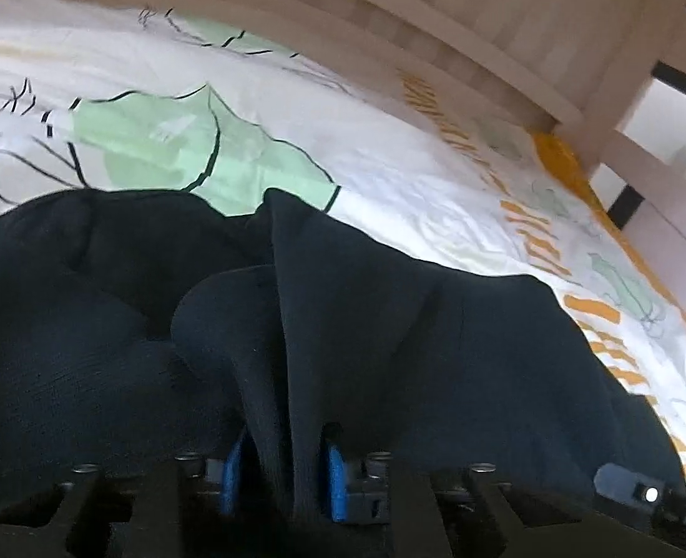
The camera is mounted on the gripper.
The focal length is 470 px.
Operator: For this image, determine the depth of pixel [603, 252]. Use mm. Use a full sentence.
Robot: The distance from the camera to pixel [603, 252] is 727 millimetres.
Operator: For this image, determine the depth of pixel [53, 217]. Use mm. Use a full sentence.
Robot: The distance from the camera to pixel [53, 217] is 175 millimetres.
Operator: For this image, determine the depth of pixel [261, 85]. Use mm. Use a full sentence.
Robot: The distance from the camera to pixel [261, 85] is 477 millimetres.
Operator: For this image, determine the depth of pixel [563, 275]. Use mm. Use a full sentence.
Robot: The distance from the camera to pixel [563, 275] is 540 millimetres.
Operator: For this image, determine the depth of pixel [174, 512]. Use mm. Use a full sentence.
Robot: The distance from the camera to pixel [174, 512] is 70 millimetres.
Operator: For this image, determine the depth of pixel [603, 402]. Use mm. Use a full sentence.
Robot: The distance from the camera to pixel [603, 402] is 222 millimetres.
